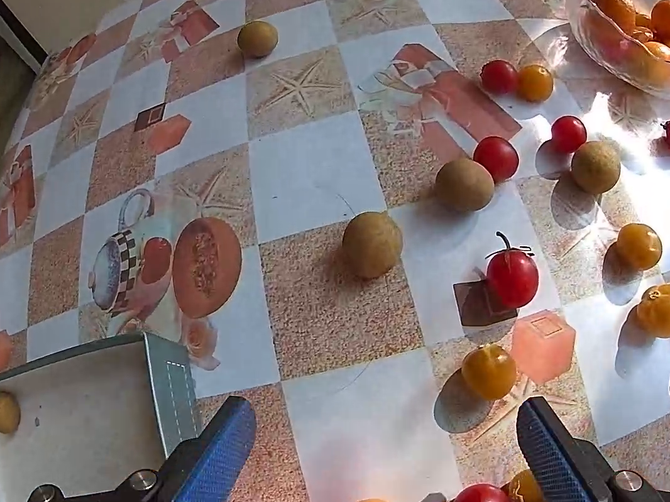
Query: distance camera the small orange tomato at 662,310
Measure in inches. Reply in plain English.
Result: The distance between the lens and the small orange tomato at 662,310 is 5.4 inches.
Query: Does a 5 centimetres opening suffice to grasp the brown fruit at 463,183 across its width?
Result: Yes.
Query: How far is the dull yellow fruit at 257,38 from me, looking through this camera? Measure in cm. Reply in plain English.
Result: In camera coordinates, the dull yellow fruit at 257,38 has a depth of 19.8 centimetres.
